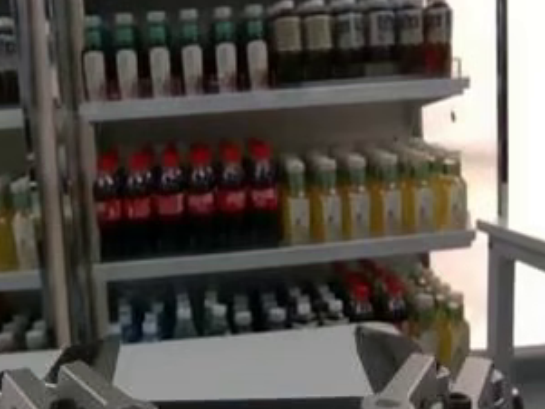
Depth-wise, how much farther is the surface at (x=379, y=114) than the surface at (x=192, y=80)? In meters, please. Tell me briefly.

0.39 m, approximately.

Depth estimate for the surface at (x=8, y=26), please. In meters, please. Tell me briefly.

About 1.30 m.

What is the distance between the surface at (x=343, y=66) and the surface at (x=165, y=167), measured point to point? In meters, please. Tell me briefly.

0.47 m or so.

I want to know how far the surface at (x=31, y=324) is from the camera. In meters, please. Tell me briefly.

1.42 m or so.

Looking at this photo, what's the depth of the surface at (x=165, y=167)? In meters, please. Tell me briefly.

Its depth is about 1.36 m.

